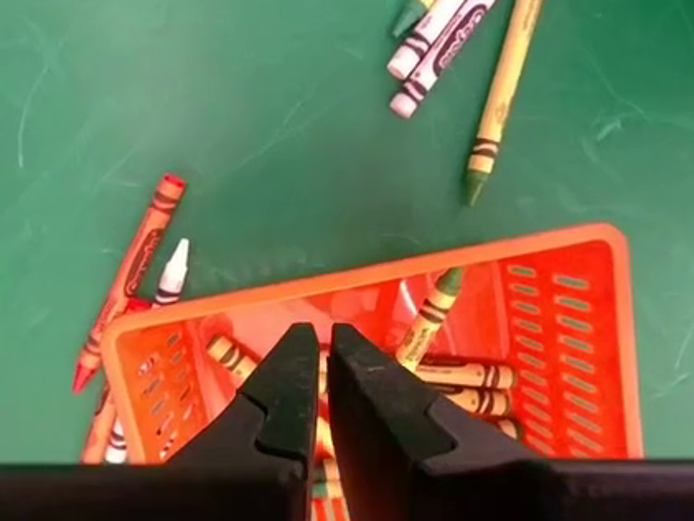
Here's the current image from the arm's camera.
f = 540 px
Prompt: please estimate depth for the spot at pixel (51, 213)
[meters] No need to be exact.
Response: ~0.19 m

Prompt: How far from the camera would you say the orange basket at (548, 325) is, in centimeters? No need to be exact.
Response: ~20 cm

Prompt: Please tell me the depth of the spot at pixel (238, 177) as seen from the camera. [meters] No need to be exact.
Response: ~0.20 m

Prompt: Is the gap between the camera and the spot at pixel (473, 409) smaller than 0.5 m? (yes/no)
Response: yes

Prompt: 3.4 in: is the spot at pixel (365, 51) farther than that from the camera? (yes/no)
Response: yes

